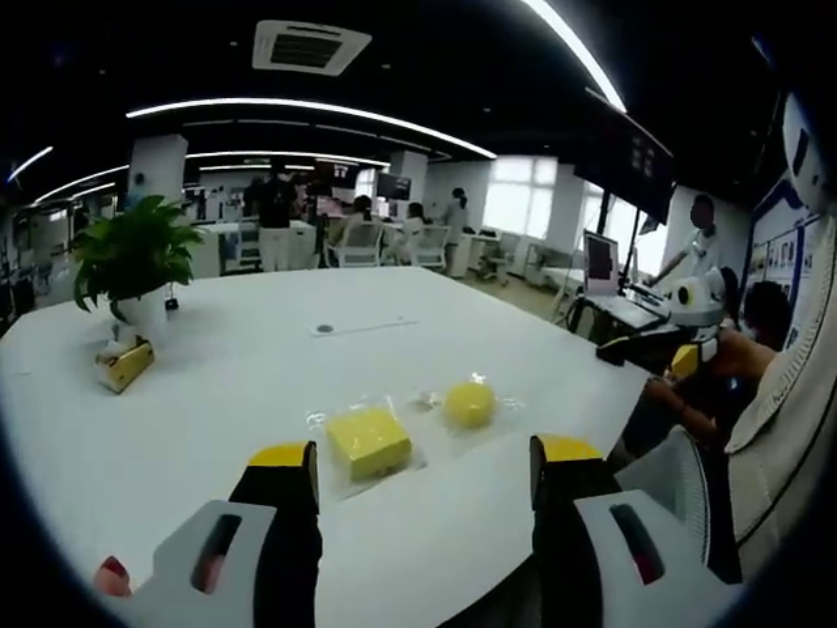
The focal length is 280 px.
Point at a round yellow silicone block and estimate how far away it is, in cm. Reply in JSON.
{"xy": [468, 404], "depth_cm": 39.1}
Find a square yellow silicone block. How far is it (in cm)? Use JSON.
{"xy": [368, 440], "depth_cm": 29.7}
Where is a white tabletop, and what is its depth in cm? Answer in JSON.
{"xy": [236, 393], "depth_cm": 36.4}
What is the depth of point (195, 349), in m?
0.44
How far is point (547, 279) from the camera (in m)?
4.79
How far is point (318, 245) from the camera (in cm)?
323.9
